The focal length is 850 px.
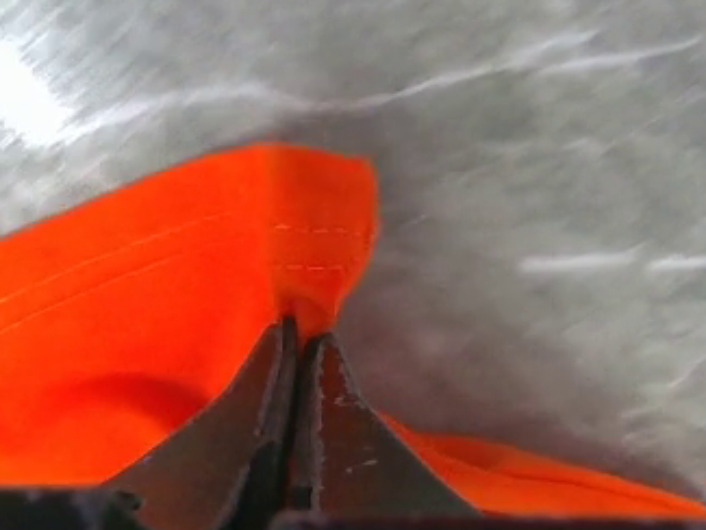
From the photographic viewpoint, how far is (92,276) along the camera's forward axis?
17.4 cm

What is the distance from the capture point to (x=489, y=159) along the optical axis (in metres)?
0.175

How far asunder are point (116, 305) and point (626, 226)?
0.361 feet

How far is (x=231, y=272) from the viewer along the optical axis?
175mm

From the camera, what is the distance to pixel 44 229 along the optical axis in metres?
0.171

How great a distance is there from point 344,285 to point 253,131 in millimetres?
36

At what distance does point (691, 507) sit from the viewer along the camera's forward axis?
21.3 cm

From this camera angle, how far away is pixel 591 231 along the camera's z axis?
184 millimetres

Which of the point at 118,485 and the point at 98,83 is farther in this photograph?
the point at 98,83

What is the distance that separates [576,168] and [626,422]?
66 millimetres

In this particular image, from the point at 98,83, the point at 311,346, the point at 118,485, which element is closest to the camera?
the point at 118,485

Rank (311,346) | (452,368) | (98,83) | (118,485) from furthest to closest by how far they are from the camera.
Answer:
(452,368) → (98,83) → (311,346) → (118,485)

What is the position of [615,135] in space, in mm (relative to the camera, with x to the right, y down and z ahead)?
(54, -27, 176)

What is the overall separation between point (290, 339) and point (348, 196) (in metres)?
0.045

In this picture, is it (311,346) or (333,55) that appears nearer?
(311,346)

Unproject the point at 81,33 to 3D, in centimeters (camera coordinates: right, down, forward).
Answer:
(-5.1, -4.4, 15.8)

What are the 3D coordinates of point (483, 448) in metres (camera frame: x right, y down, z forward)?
(0.031, 0.043, 0.201)

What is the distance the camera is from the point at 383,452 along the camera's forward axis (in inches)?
3.59

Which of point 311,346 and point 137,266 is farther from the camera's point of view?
point 137,266

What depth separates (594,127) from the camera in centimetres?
17.5

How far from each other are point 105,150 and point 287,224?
3.9 cm

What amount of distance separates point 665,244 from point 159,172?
0.110 meters

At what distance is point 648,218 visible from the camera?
0.604 feet
